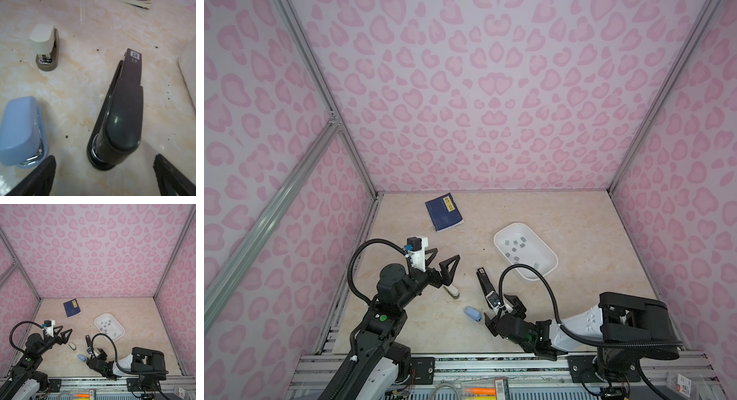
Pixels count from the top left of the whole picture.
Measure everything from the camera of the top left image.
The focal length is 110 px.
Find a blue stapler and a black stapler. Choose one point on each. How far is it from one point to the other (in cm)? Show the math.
Blue stapler: at (20, 129), depth ≈ 8.4 cm
Black stapler: at (123, 110), depth ≈ 8.2 cm
Difference across the image ≈ 8.0 cm
Depth difference = 8.4 − 8.2 = 0.2 cm
Distance = √(difference across the image² + depth difference²) = √(8.0² + 0.2²) = 8.0 cm
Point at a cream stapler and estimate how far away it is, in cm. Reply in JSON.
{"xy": [43, 40], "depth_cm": 12.8}
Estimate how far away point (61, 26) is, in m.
0.213
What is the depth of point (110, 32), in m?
0.235
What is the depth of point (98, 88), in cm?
16.0
